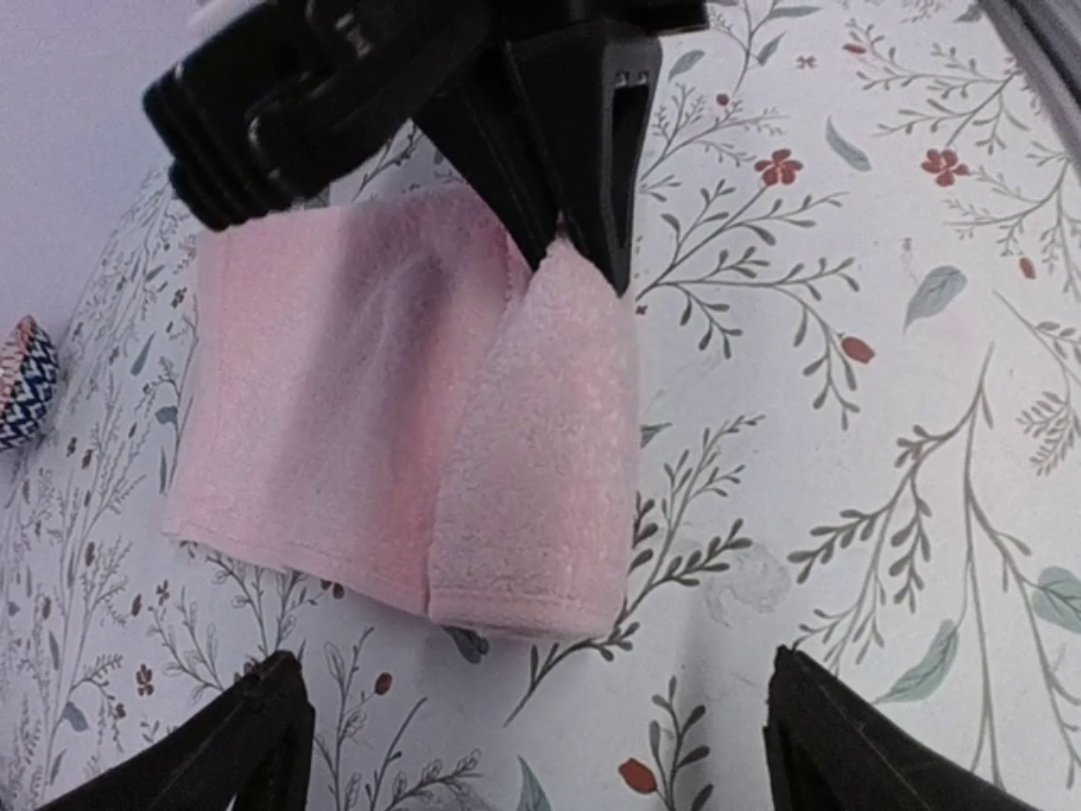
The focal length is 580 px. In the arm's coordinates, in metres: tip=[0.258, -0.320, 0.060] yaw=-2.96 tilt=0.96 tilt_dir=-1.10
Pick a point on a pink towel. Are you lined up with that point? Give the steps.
Pink towel: at (411, 397)
Going straight down, the gripper lands at: (616, 678)
Error right in the image: about -0.063 m
Error up in the image: about 0.089 m
Image right, in the arm's axes = (cos(yaw), sin(yaw)) = (cos(-2.96), sin(-2.96)) = (-0.984, -0.181)
Image up, in the arm's axes = (-sin(yaw), cos(yaw)) = (0.181, -0.984)
Move = error right * image right + error up * image up = -0.063 * (-0.984, -0.181) + 0.089 * (0.181, -0.984) = (0.078, -0.076) m
New position = tip + move = (0.258, -0.320) + (0.078, -0.076) = (0.336, -0.396) m
Distance to move = sqrt(0.078^2 + (-0.076)^2) = 0.109 m
Lined up (within 0.02 m)? 0.109 >= 0.02, so no
